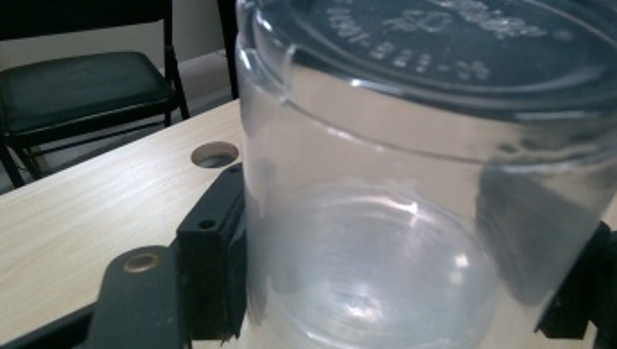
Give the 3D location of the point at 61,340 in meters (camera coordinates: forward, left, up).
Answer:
(0.066, 0.039, -0.027)

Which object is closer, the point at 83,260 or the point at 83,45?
the point at 83,260

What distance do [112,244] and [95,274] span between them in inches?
1.15

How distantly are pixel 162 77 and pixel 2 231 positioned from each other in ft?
2.80

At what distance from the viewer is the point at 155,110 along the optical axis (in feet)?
3.44

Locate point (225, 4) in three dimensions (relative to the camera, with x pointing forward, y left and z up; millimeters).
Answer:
(1270, 270, 556)

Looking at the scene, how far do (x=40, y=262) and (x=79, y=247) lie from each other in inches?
1.03

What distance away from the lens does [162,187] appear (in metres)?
0.38

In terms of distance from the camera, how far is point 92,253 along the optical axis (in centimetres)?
31.5

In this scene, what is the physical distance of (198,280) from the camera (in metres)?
0.08

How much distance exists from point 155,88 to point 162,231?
2.679 feet

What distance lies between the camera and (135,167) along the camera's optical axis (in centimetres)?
40.2

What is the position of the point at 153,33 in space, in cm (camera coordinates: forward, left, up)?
(139.5, 54.6, 50.1)

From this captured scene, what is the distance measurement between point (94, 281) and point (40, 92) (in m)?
0.92

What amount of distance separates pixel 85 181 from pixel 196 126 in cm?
13.1

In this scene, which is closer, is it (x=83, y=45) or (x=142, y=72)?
(x=142, y=72)

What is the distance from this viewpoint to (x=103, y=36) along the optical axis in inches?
51.51

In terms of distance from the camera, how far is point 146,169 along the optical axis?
1.313 feet

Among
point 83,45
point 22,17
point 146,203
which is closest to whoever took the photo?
point 146,203

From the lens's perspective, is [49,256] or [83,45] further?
[83,45]

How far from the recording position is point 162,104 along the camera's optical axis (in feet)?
3.45

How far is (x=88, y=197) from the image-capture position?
36.6 cm

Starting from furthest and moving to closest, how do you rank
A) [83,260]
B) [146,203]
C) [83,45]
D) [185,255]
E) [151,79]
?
1. [83,45]
2. [151,79]
3. [146,203]
4. [83,260]
5. [185,255]
